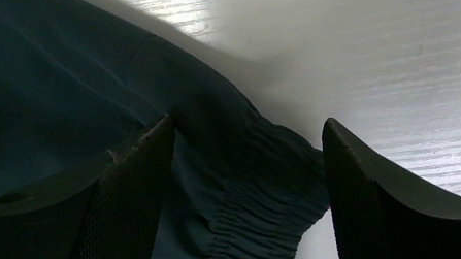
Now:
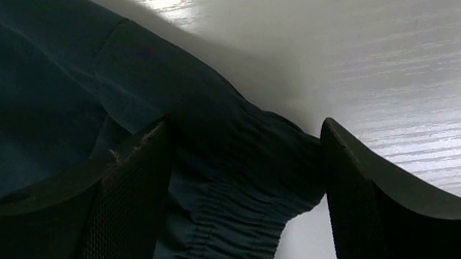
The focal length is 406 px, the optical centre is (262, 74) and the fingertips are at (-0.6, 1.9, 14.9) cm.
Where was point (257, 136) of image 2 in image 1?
[266, 143]
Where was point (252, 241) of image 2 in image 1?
[269, 252]
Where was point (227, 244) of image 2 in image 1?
[245, 253]
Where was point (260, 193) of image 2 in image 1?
[272, 202]
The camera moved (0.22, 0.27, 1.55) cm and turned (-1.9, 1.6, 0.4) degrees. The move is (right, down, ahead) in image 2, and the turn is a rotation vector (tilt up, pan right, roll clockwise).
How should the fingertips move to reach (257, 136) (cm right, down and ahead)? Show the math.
Match in image 1: (266, 143)
Lens distortion: small
Without the rotation = (266, 143) rotated by (1.9, -1.6, -0.4) degrees = (255, 129)
Parallax in y = 129 − 136 = -7 px, too small to triangulate
Depth by eye ≈ 16.1 cm
Right of the camera = (x − centre x) × depth / focal length = (257 − 262) × 16.1 / 406 = -0.2 cm
Down from the camera = (y − centre y) × depth / focal length = (136 − 74) × 16.1 / 406 = 2.5 cm
Offset = (right, down, depth) − fingertips = (-0.2, 2.5, 16.1) − (-0.6, 1.9, 14.9) = (0.4, 0.6, 1.2) cm
Would the fingertips close on that exact spot? maybe
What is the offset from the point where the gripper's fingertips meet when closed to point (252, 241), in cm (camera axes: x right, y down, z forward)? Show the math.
Match in image 1: (269, 252)
Lens distortion: small
Without the rotation = (269, 252) rotated by (1.9, -1.6, -0.4) degrees = (259, 236)
Parallax in x = 259 − 252 = 7 px, too small to triangulate
Depth by eye ≈ 17.1 cm
Right of the camera = (x − centre x) × depth / focal length = (252 − 262) × 17.1 / 406 = -0.4 cm
Down from the camera = (y − centre y) × depth / focal length = (241 − 74) × 17.1 / 406 = 7.0 cm
Offset = (right, down, depth) − fingertips = (-0.4, 7.0, 17.1) − (-0.6, 1.9, 14.9) = (0.2, 5.1, 2.2) cm
Would the fingertips close on that exact spot? no
